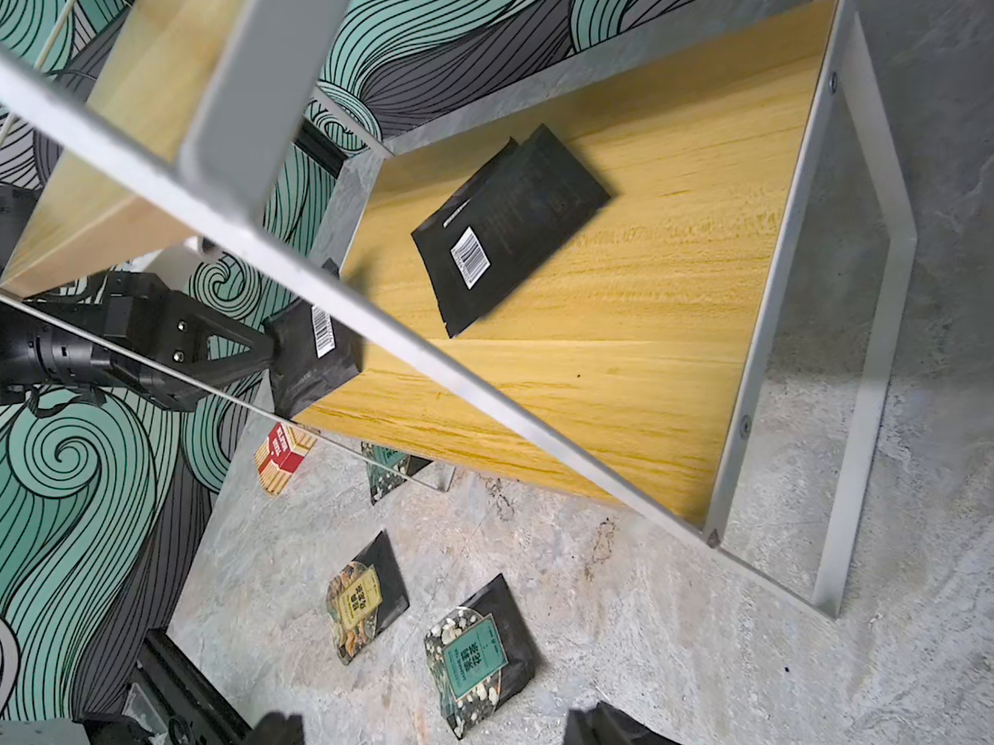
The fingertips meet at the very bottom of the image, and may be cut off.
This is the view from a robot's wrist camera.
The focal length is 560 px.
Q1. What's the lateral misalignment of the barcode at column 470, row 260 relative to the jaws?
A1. 23 millimeters right, approximately.

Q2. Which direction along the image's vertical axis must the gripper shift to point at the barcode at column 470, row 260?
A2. Needs to go up.

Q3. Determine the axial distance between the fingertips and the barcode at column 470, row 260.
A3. Roughly 227 millimeters ahead of the tips.

